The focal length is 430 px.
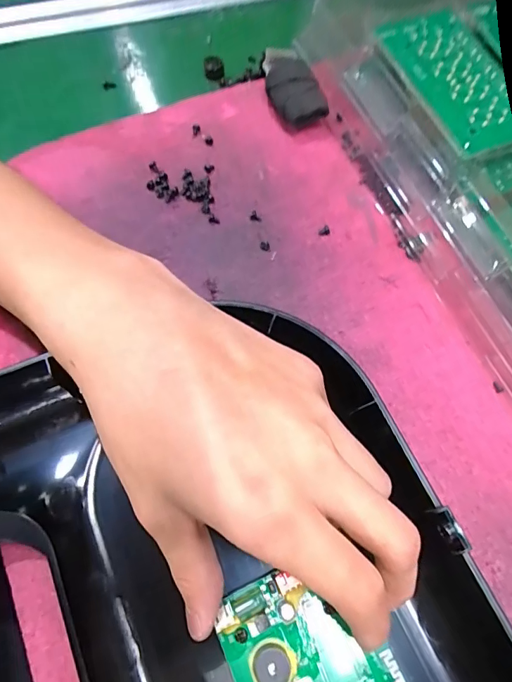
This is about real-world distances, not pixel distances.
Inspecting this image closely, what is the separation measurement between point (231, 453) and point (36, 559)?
0.391 ft

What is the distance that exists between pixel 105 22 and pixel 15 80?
0.080 metres

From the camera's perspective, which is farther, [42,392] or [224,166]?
[224,166]

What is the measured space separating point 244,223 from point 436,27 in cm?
16.7

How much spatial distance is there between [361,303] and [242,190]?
0.334 ft

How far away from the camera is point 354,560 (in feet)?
0.440

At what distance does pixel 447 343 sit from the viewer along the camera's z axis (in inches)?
9.22

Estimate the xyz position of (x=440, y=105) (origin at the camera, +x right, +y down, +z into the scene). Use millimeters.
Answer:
(104, -133, 243)

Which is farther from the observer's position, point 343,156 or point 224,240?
point 343,156

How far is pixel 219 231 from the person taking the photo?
0.834 ft

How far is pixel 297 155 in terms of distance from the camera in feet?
0.910

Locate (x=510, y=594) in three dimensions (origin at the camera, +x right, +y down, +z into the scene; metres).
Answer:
(0.111, 0.111, 0.189)

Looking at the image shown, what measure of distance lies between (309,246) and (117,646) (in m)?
0.212

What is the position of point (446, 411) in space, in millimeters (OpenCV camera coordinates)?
(97, 36, 219)

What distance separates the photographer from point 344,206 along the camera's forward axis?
0.265 meters

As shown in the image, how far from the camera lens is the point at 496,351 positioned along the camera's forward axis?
22.8 centimetres

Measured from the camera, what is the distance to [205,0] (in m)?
0.336

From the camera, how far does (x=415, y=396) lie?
22.0cm

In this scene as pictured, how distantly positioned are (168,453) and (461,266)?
0.186 meters

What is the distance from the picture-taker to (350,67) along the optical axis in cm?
25.3

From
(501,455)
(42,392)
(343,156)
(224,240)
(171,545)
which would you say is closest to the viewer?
(171,545)

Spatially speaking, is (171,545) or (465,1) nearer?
(171,545)

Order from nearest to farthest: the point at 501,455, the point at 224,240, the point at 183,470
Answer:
the point at 183,470
the point at 501,455
the point at 224,240
